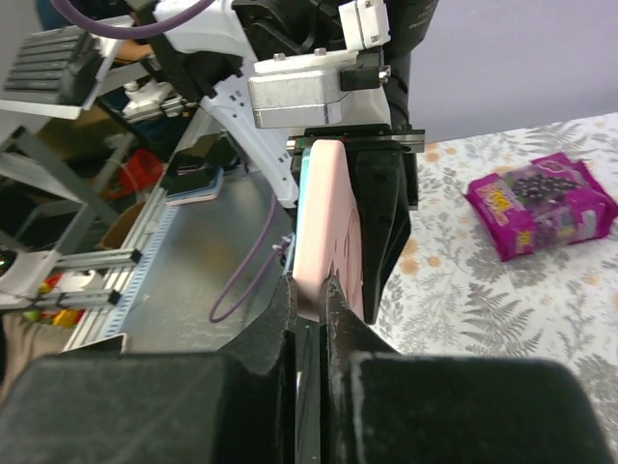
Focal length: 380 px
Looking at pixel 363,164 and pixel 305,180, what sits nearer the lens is pixel 305,180.
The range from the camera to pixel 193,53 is 45 centimeters.
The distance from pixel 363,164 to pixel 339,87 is 5 centimeters.
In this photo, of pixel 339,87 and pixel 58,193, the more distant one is pixel 58,193.
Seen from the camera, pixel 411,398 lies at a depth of 3 centimeters.
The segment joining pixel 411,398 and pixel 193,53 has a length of 51 centimeters.
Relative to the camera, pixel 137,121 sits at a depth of 142 centimeters.
